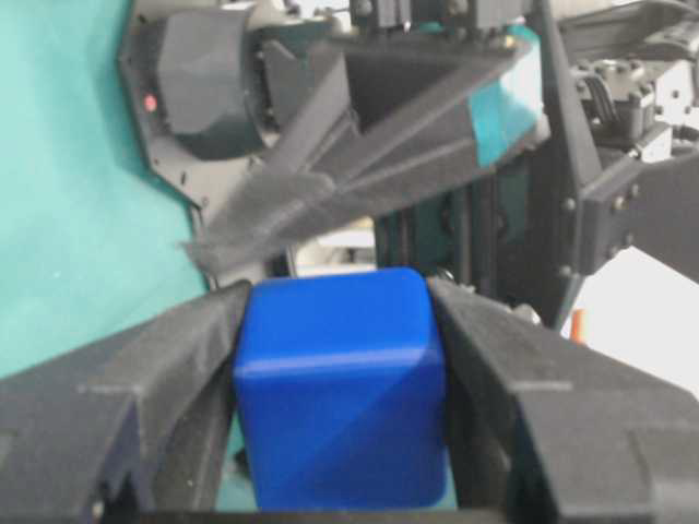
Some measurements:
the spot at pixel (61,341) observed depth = 47.7 cm
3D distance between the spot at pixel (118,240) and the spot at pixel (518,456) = 47.4 cm
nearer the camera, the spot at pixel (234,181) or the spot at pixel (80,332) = the spot at pixel (80,332)
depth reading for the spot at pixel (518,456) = 9.5 cm
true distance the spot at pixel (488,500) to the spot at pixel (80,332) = 43.2 cm
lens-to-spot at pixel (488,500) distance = 11.3 cm
